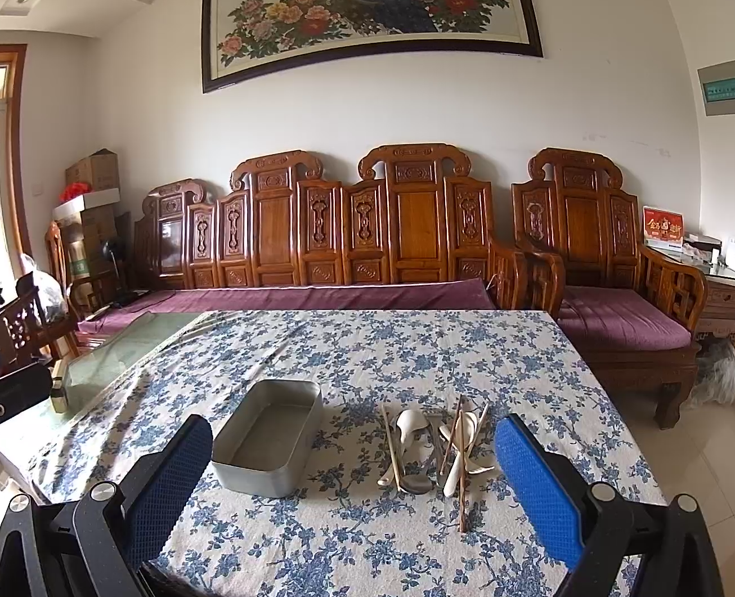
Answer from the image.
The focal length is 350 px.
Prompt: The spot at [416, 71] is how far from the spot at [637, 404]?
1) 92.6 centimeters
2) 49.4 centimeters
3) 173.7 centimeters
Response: 3)

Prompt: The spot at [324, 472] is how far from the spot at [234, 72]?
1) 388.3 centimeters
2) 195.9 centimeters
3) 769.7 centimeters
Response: 2)

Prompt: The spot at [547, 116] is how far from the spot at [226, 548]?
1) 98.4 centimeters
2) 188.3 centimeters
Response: 2)

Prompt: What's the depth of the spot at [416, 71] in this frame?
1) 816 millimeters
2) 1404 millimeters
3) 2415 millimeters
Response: 2)

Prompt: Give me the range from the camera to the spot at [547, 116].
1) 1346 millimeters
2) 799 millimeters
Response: 1)

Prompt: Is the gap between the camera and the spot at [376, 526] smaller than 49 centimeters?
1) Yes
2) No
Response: 1)

